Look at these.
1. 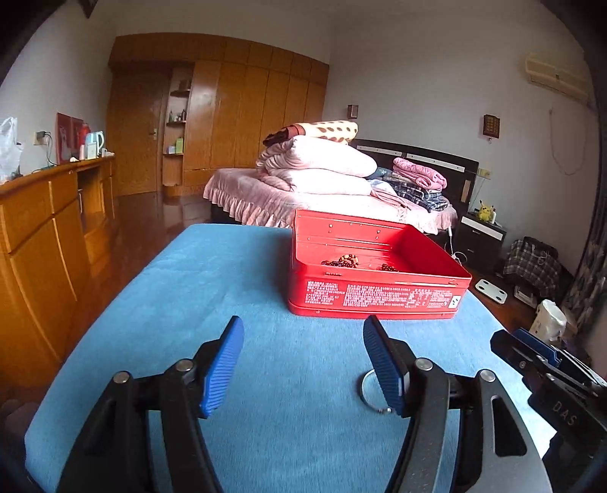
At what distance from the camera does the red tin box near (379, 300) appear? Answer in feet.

0.9 ft

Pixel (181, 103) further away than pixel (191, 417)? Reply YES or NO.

YES

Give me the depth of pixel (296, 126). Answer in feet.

3.6 ft

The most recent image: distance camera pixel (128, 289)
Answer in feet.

0.8 ft

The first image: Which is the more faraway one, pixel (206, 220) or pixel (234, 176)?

Pixel (206, 220)

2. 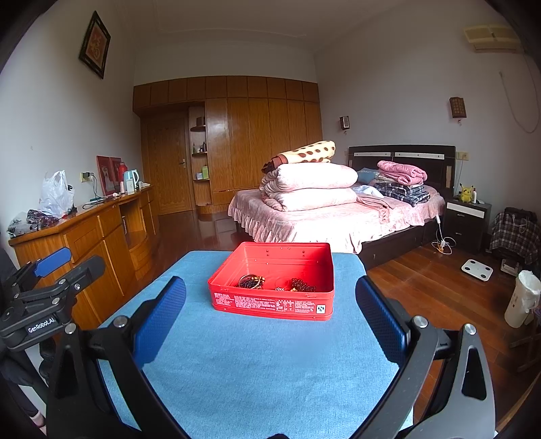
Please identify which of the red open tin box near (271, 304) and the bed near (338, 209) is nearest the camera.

The red open tin box

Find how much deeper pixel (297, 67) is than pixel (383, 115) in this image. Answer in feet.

3.2 ft

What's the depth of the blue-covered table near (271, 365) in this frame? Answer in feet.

0.9 ft

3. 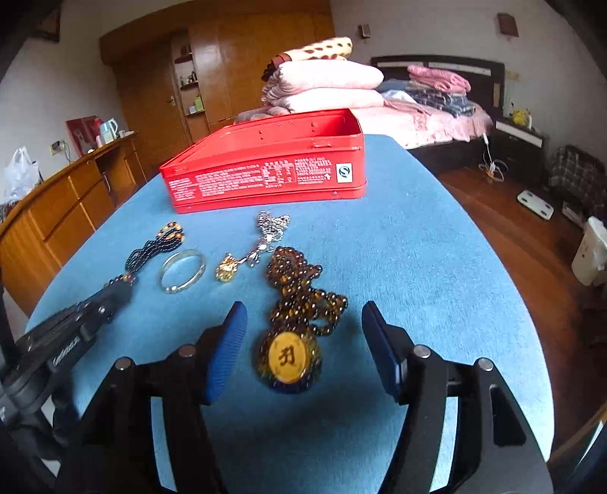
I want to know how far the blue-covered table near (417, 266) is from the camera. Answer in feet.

0.5 ft

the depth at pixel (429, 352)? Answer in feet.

0.2 ft

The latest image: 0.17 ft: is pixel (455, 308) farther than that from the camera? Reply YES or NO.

YES

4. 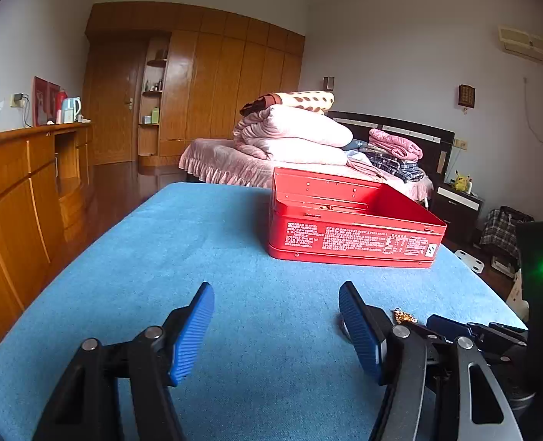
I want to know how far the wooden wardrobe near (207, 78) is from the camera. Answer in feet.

9.6 ft

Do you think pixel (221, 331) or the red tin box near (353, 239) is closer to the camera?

Pixel (221, 331)

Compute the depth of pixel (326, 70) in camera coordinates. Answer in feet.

10.3 ft

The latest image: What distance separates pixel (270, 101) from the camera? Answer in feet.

3.8 ft

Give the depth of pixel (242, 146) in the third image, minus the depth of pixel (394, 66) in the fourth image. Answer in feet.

-5.9 ft

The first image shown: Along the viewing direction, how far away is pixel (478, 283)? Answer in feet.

5.0 ft

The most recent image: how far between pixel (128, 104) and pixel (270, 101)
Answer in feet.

10.0 ft

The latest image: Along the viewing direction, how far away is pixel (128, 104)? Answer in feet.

9.4 ft

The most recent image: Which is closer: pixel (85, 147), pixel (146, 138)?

Pixel (85, 147)

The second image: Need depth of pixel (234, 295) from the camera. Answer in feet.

1.2 ft

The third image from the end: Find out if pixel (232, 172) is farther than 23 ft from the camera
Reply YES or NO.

NO

